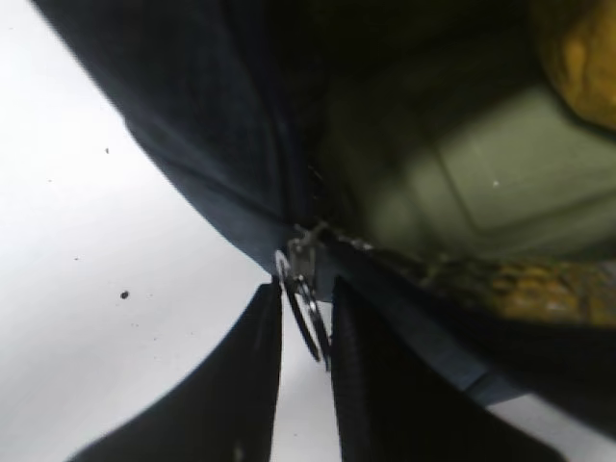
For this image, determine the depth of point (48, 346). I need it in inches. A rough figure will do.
7 in

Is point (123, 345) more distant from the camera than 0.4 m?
no

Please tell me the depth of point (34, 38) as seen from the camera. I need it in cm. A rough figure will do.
22 cm

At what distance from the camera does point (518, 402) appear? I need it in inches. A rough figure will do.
7 in

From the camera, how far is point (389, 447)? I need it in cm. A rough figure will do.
6 cm

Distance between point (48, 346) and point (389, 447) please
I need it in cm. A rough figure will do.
16 cm

